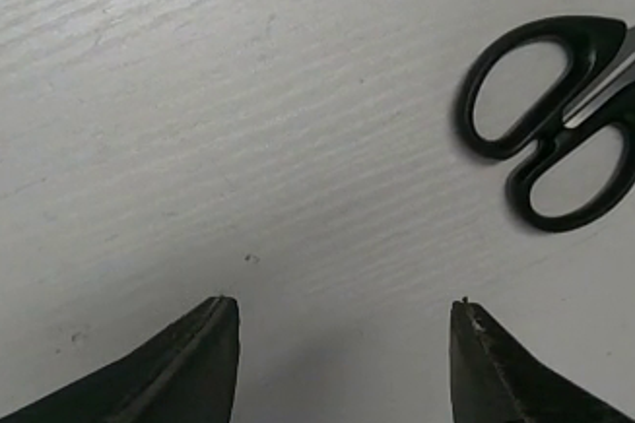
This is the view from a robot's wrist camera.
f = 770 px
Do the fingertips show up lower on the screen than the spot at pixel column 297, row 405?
Nope.
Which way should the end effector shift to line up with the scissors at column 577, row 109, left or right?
Easy: right.
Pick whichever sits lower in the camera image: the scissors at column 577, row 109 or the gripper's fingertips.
In the camera image, the gripper's fingertips appear lower than the scissors at column 577, row 109.
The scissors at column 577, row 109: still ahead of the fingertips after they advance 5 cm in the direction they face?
yep
